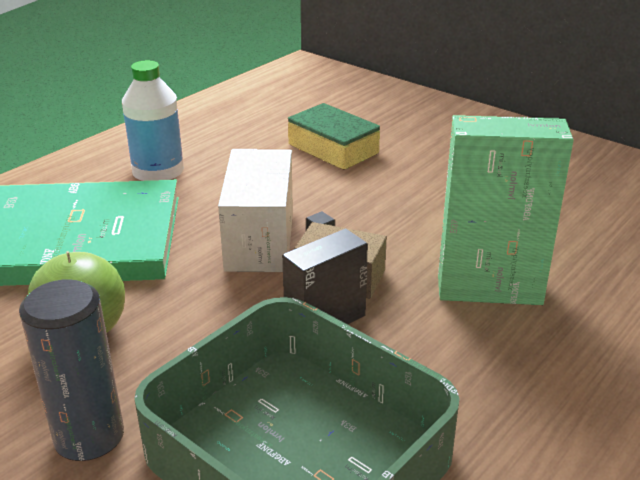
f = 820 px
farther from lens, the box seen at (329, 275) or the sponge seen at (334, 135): the sponge
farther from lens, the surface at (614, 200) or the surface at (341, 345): the surface at (614, 200)
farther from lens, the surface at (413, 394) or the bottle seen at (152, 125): the bottle seen at (152, 125)
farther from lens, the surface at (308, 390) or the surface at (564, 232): the surface at (564, 232)
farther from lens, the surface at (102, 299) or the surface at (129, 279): the surface at (129, 279)
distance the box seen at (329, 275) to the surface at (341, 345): 67 millimeters
